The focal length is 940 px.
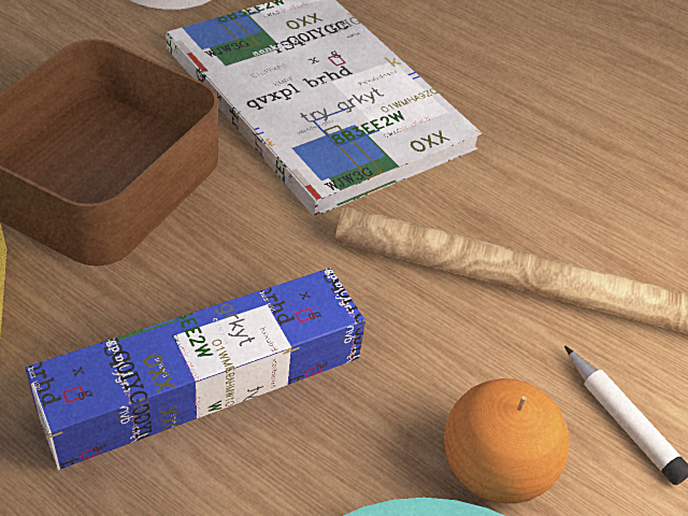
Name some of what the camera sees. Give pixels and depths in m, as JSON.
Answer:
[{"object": "book", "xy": [321, 99], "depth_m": 0.703}, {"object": "box", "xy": [192, 366], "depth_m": 0.505}, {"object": "marker", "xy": [631, 420], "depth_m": 0.540}, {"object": "bin", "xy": [101, 147], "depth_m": 0.663}]

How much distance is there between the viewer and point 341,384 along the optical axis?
1.812ft

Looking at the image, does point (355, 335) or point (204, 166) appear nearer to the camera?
point (355, 335)

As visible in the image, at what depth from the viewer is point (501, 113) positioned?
2.423 feet

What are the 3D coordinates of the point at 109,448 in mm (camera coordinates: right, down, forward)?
(-126, 102, 506)

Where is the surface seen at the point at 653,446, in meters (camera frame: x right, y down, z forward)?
(0.174, 0.106, 0.530)

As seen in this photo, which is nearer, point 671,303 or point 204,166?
point 671,303

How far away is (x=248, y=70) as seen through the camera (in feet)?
2.357

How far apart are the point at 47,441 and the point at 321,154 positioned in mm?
273

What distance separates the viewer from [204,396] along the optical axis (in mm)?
514

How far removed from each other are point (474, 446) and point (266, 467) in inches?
4.54

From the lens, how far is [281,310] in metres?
0.536

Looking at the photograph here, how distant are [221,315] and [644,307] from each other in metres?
0.264

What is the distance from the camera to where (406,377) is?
560mm

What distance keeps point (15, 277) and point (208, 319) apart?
0.460 feet

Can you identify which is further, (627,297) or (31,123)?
(31,123)

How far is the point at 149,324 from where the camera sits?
56.8 centimetres

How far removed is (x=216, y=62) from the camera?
721mm
